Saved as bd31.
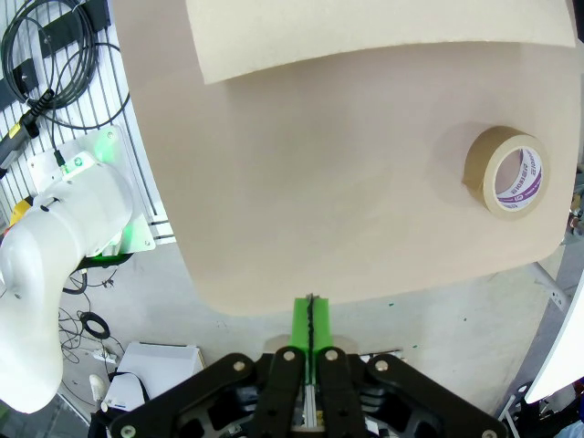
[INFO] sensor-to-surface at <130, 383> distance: 153 cm.
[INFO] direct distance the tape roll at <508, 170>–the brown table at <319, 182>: 26 cm.
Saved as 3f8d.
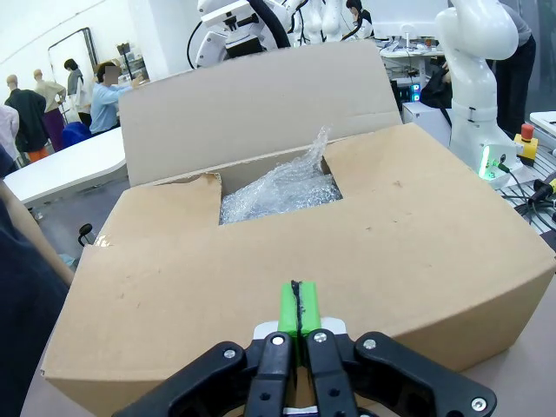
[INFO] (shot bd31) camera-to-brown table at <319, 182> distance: 37 cm.
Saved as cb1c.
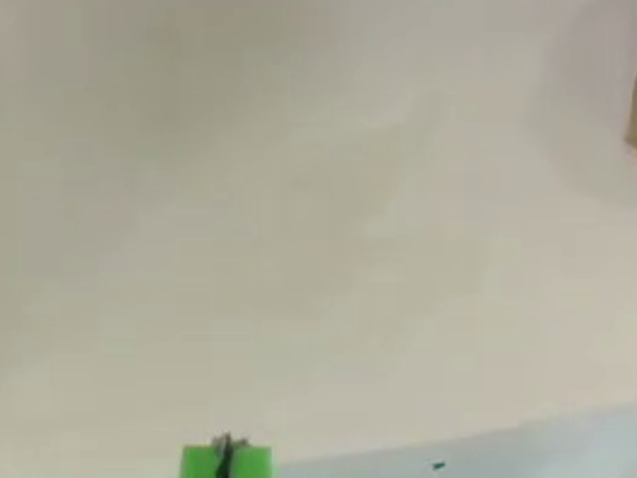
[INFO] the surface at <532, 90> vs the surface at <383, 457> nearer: The surface at <532, 90>.
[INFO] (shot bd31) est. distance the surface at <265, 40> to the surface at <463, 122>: 26 cm.
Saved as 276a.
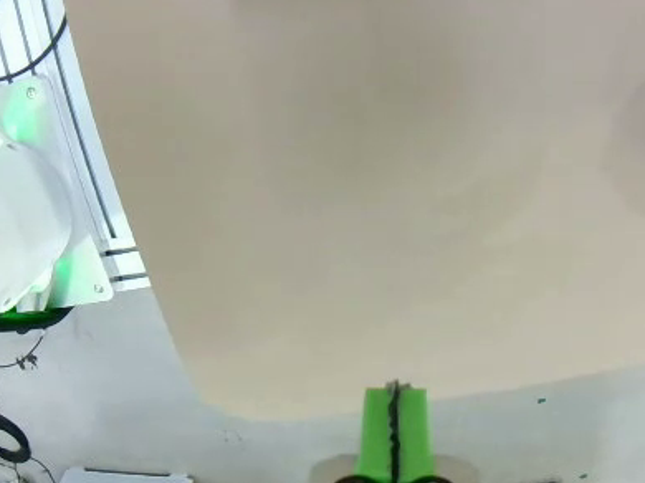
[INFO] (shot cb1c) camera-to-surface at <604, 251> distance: 43 cm.
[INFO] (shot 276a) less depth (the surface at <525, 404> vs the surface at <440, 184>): The surface at <440, 184>.
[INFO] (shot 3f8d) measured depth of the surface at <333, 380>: 8 cm.
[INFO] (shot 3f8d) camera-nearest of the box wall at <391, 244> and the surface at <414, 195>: The box wall at <391, 244>.
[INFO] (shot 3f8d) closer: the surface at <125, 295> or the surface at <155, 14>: The surface at <125, 295>.
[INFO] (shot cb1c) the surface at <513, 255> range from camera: 42 cm.
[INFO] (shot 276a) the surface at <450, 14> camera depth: 33 cm.
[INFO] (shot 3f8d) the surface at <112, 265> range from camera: 23 cm.
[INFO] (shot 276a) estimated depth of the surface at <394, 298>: 41 cm.
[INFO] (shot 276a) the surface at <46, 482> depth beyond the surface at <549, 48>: 157 cm.
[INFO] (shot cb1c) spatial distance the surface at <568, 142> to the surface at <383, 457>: 134 cm.
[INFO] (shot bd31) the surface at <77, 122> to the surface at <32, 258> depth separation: 17 cm.
